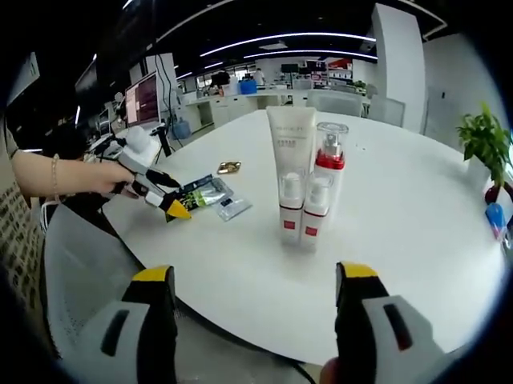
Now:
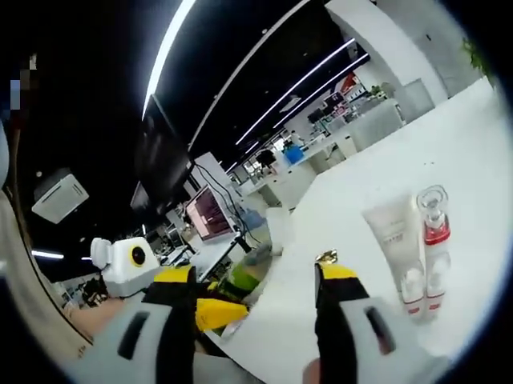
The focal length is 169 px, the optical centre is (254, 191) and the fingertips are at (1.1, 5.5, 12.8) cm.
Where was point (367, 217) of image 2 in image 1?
[269, 113]
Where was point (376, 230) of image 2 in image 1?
[274, 127]
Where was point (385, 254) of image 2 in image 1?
[275, 156]
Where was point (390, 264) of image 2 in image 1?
[278, 166]
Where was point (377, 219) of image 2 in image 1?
[278, 119]
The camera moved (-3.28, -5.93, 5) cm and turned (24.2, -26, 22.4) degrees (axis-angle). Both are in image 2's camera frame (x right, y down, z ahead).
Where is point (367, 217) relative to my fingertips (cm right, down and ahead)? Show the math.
Same point in image 1: (269, 113)
Lens distortion: too large to triangulate
Depth by eye ≈ 14.4 cm
Right of the camera ≈ 11.6 cm
Down from the camera ≈ 2.7 cm
Offset = (right, down, depth) - fingertips = (11.6, 2.7, 14.4) - (1.1, 5.5, 12.8) = (10.5, -2.8, 1.6) cm
Between the fingers? no
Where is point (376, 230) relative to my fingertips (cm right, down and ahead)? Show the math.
Same point in image 1: (274, 127)
Lens distortion: too large to triangulate
Depth by eye ≈ 14.0 cm
Right of the camera ≈ 12.7 cm
Down from the camera ≈ 4.1 cm
Offset = (right, down, depth) - fingertips = (12.7, 4.1, 14.0) - (1.1, 5.5, 12.8) = (11.6, -1.4, 1.2) cm
Between the fingers? no
